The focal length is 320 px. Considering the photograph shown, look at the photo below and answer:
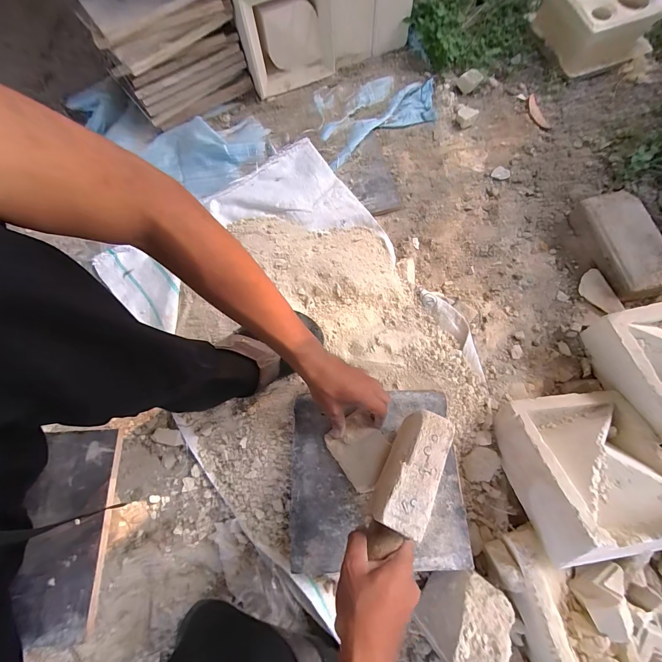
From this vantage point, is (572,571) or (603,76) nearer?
(572,571)

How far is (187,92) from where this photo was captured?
74.9cm

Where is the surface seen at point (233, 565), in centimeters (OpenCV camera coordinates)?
(-14.8, 35.8, 50.0)

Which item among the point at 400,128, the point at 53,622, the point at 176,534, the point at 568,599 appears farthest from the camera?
the point at 400,128

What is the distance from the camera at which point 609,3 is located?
0.78 meters

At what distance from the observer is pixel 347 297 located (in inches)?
23.76

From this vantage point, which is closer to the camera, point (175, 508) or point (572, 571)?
point (572, 571)

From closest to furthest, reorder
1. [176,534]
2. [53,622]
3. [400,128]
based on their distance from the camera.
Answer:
[53,622], [176,534], [400,128]

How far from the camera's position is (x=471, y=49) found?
0.85 m

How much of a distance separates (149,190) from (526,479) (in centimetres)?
57.4

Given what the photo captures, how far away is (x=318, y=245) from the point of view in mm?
669

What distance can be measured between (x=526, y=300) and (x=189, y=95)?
2.848ft

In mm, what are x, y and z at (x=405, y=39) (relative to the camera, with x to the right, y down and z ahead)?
(198, -769, 846)

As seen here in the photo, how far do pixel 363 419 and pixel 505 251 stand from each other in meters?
0.47

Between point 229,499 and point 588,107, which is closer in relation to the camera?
point 229,499

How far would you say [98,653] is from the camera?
0.49m

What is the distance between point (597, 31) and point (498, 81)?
224 millimetres

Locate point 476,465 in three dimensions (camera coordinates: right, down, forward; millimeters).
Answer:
(231, 214, 508)

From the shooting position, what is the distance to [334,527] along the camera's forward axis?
458 millimetres

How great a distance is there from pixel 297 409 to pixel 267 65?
0.82 metres

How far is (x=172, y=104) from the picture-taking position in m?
0.75

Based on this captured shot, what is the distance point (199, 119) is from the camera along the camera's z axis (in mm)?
755

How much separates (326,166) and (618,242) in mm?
606
